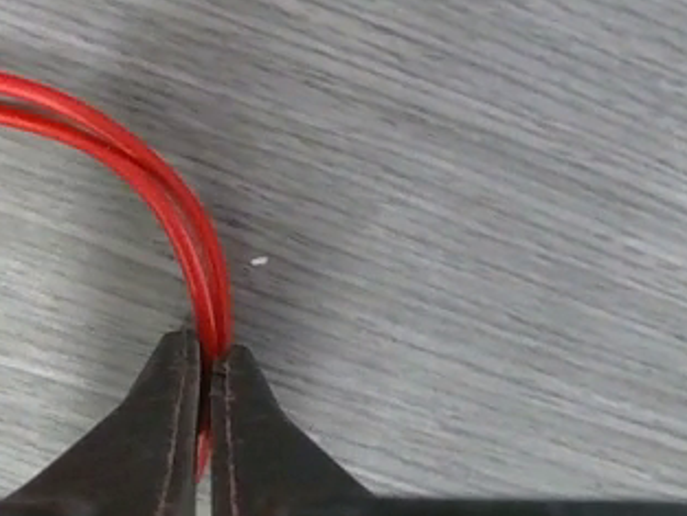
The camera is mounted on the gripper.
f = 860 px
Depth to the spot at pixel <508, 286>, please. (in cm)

Approximately 15.7 cm.

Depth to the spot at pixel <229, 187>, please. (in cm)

Approximately 14.4 cm.

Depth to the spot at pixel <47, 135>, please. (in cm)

Approximately 13.4 cm.

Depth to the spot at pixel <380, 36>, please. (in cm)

Approximately 14.1 cm.

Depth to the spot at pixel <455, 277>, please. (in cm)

Approximately 15.5 cm.

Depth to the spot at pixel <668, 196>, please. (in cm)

Approximately 15.7 cm.

